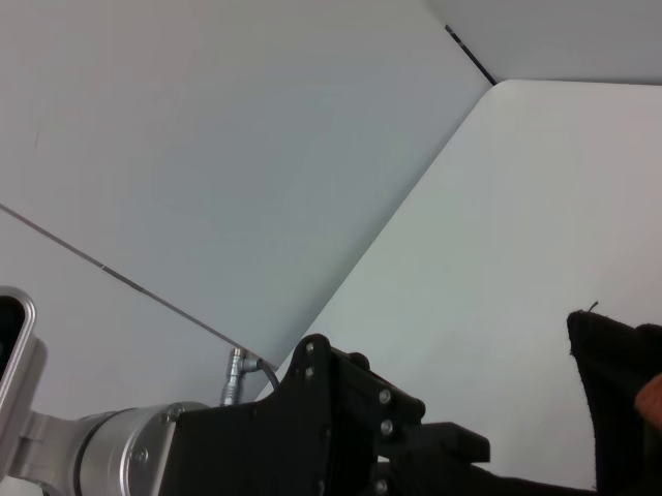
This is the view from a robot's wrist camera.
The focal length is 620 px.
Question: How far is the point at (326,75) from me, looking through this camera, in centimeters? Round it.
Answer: 63

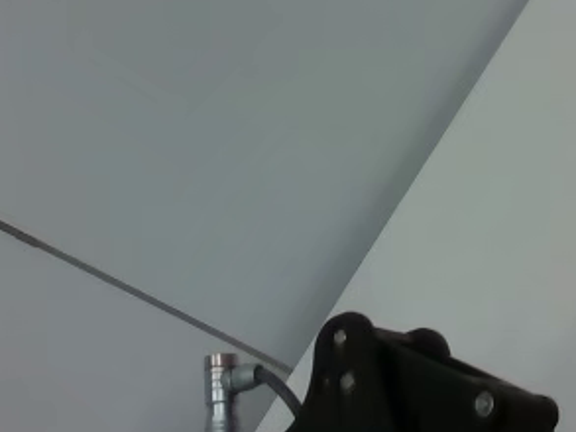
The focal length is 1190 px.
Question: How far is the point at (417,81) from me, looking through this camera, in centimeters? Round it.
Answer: 69

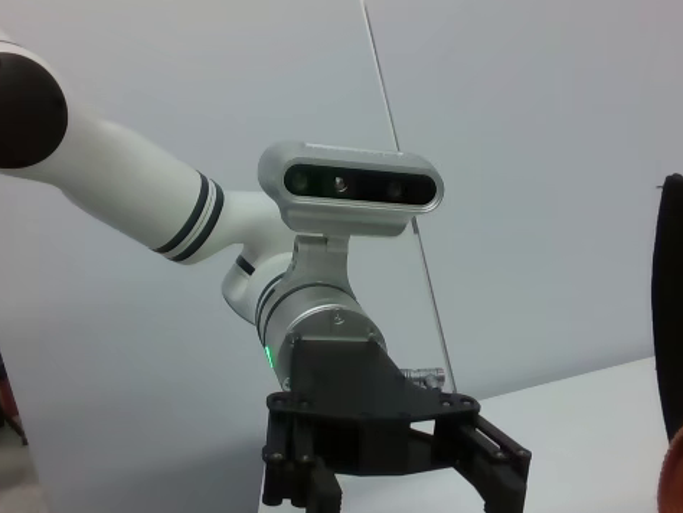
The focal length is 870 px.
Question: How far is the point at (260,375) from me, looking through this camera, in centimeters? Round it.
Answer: 81

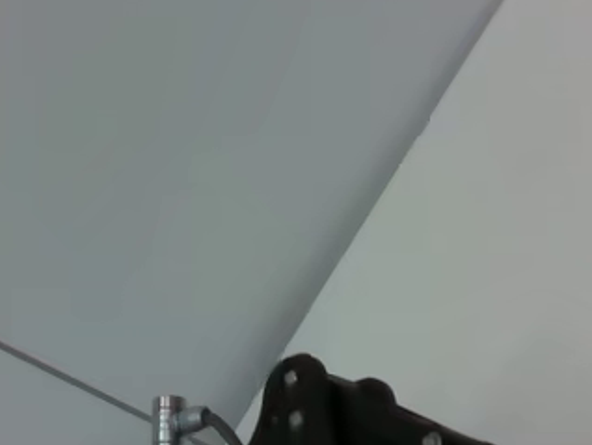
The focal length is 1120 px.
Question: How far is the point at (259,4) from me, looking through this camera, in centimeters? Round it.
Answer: 65

